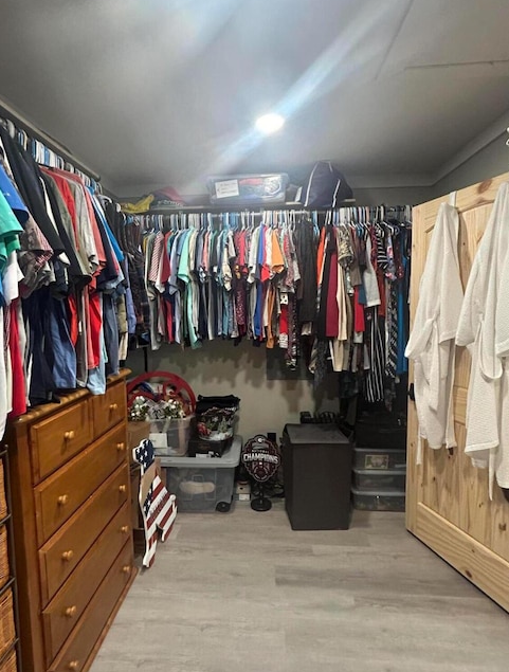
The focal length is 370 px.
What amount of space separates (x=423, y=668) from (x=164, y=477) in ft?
5.36

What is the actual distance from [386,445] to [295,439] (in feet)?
2.22

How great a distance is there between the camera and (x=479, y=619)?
1655 millimetres

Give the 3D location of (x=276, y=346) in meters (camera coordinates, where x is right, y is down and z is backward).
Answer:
(0.15, 0.08, -2.59)

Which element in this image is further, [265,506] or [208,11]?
[265,506]

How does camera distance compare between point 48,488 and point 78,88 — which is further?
point 78,88

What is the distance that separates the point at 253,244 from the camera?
2.38 meters

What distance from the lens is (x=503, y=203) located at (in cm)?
160

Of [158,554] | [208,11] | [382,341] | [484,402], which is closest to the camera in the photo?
[208,11]

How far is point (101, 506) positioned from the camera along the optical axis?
1466 millimetres

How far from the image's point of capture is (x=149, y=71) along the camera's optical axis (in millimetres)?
1597

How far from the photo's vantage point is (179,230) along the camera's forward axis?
8.35ft

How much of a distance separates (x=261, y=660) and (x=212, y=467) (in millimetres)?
1163

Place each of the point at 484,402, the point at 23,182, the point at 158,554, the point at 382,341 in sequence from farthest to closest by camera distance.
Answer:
the point at 382,341 → the point at 158,554 → the point at 484,402 → the point at 23,182

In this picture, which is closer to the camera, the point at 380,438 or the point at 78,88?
the point at 78,88

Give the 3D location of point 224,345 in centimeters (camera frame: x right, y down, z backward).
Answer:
(-26, 8, -305)

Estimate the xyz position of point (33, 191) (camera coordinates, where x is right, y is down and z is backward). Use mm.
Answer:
(-642, -418, -1042)

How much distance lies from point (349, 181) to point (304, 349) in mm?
1465

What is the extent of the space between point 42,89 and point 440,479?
2.81 m

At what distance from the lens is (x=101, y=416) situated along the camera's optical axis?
4.84 ft

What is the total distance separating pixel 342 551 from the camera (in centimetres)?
209

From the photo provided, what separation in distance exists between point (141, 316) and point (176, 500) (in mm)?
1311

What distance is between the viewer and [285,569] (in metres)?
1.93
